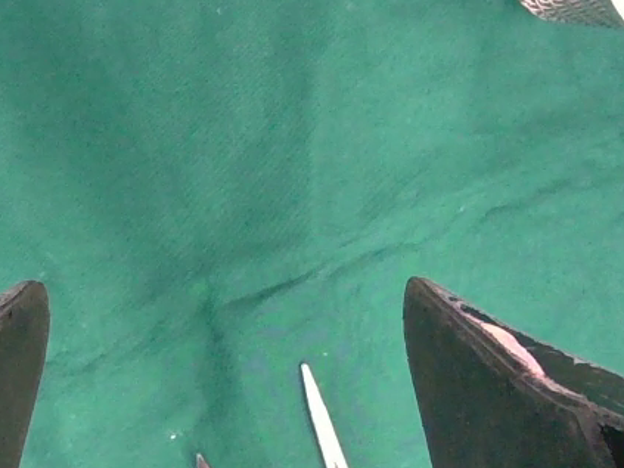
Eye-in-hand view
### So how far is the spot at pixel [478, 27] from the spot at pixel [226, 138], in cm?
12.0

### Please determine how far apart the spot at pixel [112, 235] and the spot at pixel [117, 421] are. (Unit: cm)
8.7

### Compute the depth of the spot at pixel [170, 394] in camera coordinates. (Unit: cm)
28.6

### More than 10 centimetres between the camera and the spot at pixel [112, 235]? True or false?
true

